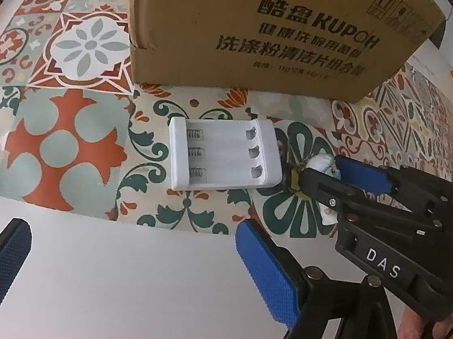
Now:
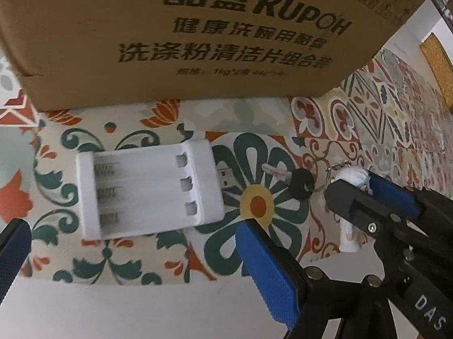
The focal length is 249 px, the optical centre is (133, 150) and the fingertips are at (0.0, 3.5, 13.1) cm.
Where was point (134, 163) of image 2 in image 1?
[214, 131]
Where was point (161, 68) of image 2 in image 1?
[242, 59]
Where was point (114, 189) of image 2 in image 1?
[199, 150]
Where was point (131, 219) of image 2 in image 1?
[211, 175]
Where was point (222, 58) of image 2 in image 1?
[286, 57]
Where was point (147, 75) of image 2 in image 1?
[231, 64]
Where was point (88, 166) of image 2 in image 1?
[182, 127]
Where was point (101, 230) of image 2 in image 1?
[190, 180]
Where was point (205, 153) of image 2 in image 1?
[270, 129]
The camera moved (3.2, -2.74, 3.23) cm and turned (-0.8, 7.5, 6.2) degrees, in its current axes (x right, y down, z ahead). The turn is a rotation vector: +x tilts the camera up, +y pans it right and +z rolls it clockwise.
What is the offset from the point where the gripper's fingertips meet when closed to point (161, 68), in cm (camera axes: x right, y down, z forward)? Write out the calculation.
Same point in image 1: (242, 59)
Lens distortion: too large to triangulate
Depth by eye ≈ 12.3 cm
Right of the camera ≈ 1.4 cm
Down from the camera ≈ -4.2 cm
From the fingertips = (right, down, depth) - fingertips = (1.4, -4.2, 12.3) - (0.0, 3.5, 13.1) = (1.4, -7.7, -0.8) cm
If I closed now, would that point be between the fingertips? no
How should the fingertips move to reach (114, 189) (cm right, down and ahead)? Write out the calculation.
Same point in image 1: (199, 150)
Lens distortion: small
With the camera's turn undone = (199, 150) rotated by (0.8, -7.5, -6.2) degrees = (165, 141)
Parallax in x = 165 - 114 = 51 px
Pixels from centre = 165 - 133 = 32 px
Depth = (focal length · move right - pixels from centre · move ahead) / parallax = (249 · 3.2 - 32 · 3.23) / 51 = (796.8 - 103.36) / 51 = 693.44 / 51 = 13.6 cm
Right of the camera = (x - centre x) · depth / focal length = (114 - 133) · 13.6 / 249 = -1.0 cm
Down from the camera = (y - centre y) · depth / focal length = (189 - 150) · 13.6 / 249 = 2.1 cm
From the fingertips = (right, down, depth) - fingertips = (-1.0, 2.1, 13.6) - (0.0, 3.5, 13.1) = (-1.0, -1.4, 0.5) cm
If I closed now, would that point be between the fingertips? maybe
